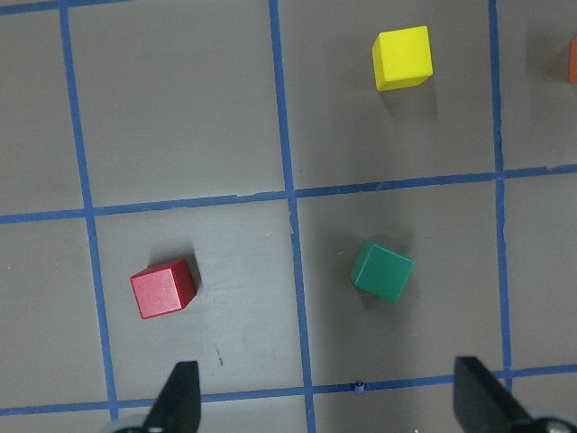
**Question:** The yellow cube at (x=401, y=51) doesn't move. Which direction in the frame, up or down, does the red block at (x=163, y=288) have to travel to reach it? Answer in JSON.
**Answer:** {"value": "up"}

**Question:** To head to the yellow cube at (x=401, y=51), should the green cube at (x=381, y=271) move down or up in the image? Answer in JSON.
**Answer:** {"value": "up"}

**Question:** Given that the yellow cube at (x=401, y=51) won't move, must the red block at (x=163, y=288) go left or right to reach it? Answer in JSON.
**Answer:** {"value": "right"}

**Question:** Are the fingers to the left of the green cube at (x=381, y=271)? Answer in JSON.
**Answer:** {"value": true}

**Question:** do the fingertips overshoot the yellow cube at (x=401, y=51) when the gripper goes 0.71 m forward? Answer in JSON.
**Answer:** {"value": true}

